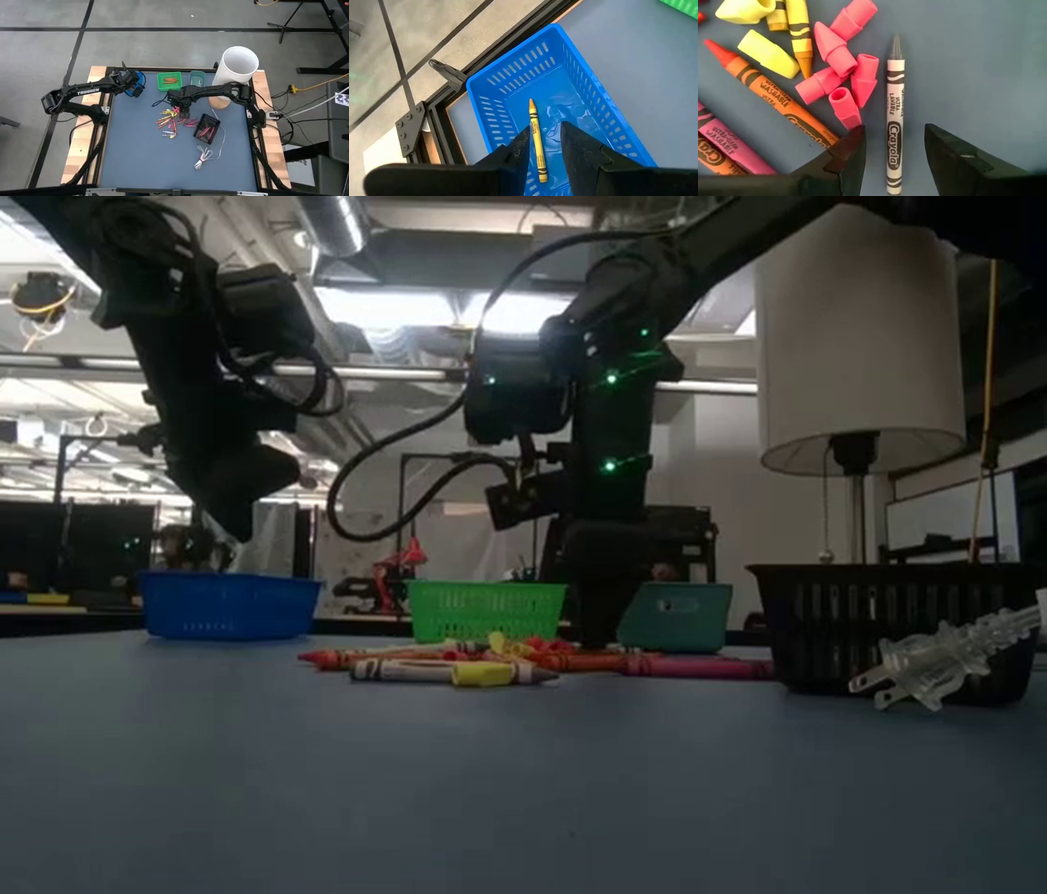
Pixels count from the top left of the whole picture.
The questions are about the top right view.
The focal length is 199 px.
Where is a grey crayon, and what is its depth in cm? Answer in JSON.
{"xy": [893, 125], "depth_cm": 10.2}
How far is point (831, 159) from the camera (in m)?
0.067
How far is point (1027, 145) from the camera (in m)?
0.126
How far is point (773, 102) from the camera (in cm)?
8.9
